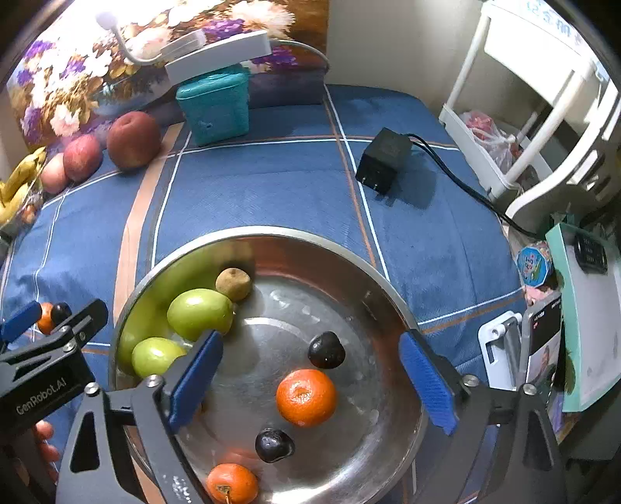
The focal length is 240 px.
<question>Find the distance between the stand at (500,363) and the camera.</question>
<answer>16.7 centimetres.</answer>
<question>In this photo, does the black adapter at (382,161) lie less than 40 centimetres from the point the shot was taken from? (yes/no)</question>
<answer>Yes.</answer>
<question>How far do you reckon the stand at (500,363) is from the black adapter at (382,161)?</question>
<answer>23.3 centimetres.</answer>
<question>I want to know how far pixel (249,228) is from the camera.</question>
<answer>17.1 centimetres.</answer>
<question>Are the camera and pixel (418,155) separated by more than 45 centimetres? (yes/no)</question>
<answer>No.</answer>
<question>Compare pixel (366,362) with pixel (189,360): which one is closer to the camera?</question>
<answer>Pixel (189,360).</answer>
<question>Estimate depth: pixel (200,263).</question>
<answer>17.0 centimetres.</answer>
